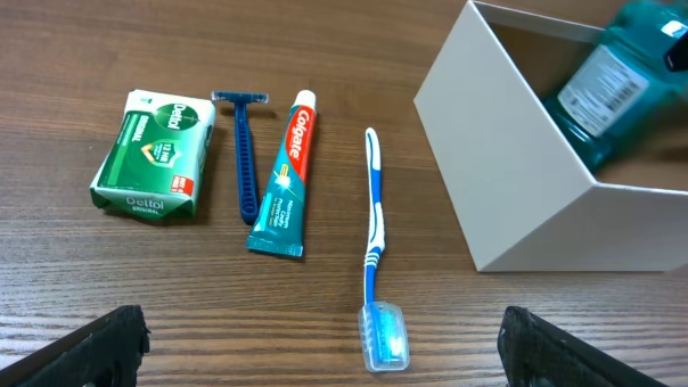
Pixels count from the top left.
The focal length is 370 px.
Input: For the blue bottle at (625, 85), what's the left/right correction for the gripper? Give it in m.
Output: right by 0.241
Input: Am I supposed to move up or down in my camera frame to point at the blue bottle at (625, 85)?
Output: up
Input: Would the gripper still be short of the blue bottle at (625, 85) after advancing 0.29m in the direction it points?
Output: Nope.
